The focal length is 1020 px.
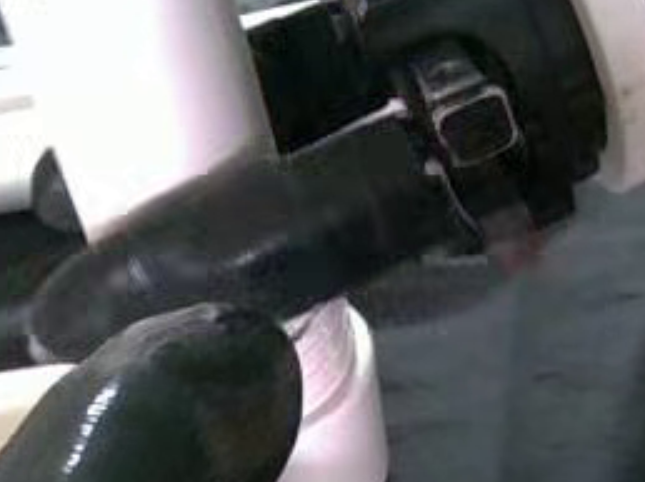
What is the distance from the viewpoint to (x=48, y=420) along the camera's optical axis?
76mm

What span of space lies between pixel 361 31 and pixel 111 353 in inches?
3.76

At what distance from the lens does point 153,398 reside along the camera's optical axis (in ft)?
0.26

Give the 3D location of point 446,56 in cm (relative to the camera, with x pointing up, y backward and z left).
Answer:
(2.9, -16.1, -2.0)

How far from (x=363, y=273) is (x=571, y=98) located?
0.144 feet

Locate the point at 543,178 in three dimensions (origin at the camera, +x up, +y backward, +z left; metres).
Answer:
(0.010, -0.168, -0.037)

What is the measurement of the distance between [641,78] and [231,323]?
0.09 meters

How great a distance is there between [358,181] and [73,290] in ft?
0.16

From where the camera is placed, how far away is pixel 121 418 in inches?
2.97

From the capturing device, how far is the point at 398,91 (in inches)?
6.60

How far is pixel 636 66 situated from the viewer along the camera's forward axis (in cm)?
15.9

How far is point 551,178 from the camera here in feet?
0.55

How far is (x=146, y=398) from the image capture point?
0.258 feet

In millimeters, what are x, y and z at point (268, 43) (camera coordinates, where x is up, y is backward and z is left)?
(35, -187, 9)

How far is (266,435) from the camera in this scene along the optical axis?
9.5 centimetres

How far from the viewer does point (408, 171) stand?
0.525 feet

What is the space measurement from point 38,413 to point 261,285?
0.278 feet

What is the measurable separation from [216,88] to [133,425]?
0.350 ft
